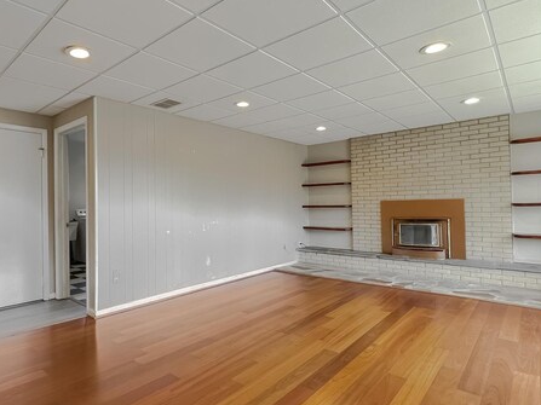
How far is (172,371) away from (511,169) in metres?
5.58

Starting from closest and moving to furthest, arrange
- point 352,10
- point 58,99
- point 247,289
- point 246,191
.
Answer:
point 352,10 → point 58,99 → point 247,289 → point 246,191

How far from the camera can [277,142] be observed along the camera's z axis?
6477 millimetres

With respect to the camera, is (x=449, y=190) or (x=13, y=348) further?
(x=449, y=190)

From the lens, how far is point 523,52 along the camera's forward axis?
3.10 metres

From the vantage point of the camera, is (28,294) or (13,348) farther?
(28,294)

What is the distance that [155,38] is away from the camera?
2.35m

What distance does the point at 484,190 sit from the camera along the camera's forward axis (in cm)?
557

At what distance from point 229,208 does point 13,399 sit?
3.76 metres

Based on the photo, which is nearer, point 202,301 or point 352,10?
point 352,10

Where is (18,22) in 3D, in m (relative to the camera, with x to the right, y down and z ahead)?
(-1.68, -1.20, 1.96)

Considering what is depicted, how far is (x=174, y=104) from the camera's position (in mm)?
3962

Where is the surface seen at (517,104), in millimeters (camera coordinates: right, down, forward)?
(3256, -1309, 4861)

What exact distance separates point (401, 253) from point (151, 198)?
4.43m

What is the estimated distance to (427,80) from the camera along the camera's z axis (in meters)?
3.67

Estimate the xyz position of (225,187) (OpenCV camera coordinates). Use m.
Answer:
(-0.76, -0.23, 5.24)

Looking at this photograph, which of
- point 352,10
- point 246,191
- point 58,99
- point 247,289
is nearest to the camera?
point 352,10

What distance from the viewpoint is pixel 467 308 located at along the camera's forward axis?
13.4 feet

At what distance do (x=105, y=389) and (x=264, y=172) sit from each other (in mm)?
4536

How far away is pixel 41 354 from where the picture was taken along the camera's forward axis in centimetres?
247

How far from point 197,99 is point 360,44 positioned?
1.93 metres

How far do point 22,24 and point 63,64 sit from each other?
2.15 feet

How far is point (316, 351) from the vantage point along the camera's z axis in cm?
280
